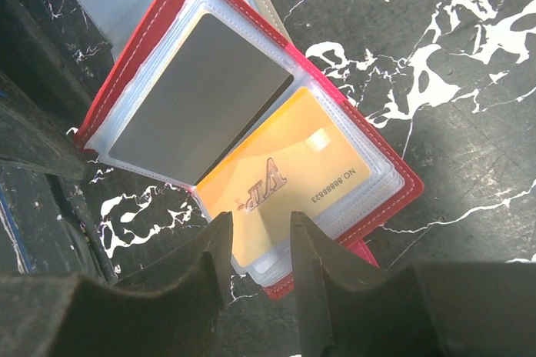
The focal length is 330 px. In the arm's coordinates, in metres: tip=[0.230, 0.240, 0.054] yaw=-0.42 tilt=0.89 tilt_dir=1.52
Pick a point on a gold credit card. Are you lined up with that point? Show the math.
Gold credit card: at (294, 166)
Where the gripper would land, going straight down: (278, 211)
Offset right in the picture ≈ 0.009 m
Offset up in the picture ≈ 0.024 m
Picture right, in the arm's axes = (cos(yaw), sin(yaw)) = (cos(-0.42), sin(-0.42)) = (0.913, -0.408)
Picture up, in the arm's axes = (-sin(yaw), cos(yaw)) = (0.408, 0.913)
Move = offset right × picture right + offset up × picture up = 0.009 × (0.913, -0.408) + 0.024 × (0.408, 0.913) = (0.018, 0.018) m
Target = tip + move = (0.230, 0.240) + (0.018, 0.018) = (0.248, 0.258) m
Length of the move = √(0.018² + 0.018²) = 0.025 m
Lined up (within 0.02 m)? 0.025 ≥ 0.02, so no
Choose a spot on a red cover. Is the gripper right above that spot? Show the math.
Red cover: at (159, 18)
Where the gripper would land, going straight down: (278, 211)
Offset right in the picture ≈ -0.025 m
Offset up in the picture ≈ 0.080 m
Picture right, in the arm's axes = (cos(yaw), sin(yaw)) = (cos(-0.42), sin(-0.42)) = (0.913, -0.408)
Picture up, in the arm's axes = (-sin(yaw), cos(yaw)) = (0.408, 0.913)
Move = offset right × picture right + offset up × picture up = -0.025 × (0.913, -0.408) + 0.080 × (0.408, 0.913) = (0.010, 0.083) m
Target = tip + move = (0.230, 0.240) + (0.010, 0.083) = (0.240, 0.323) m
Length of the move = √(0.010² + 0.083²) = 0.084 m
Lined up (within 0.02 m)? 0.084 ≥ 0.02, so no
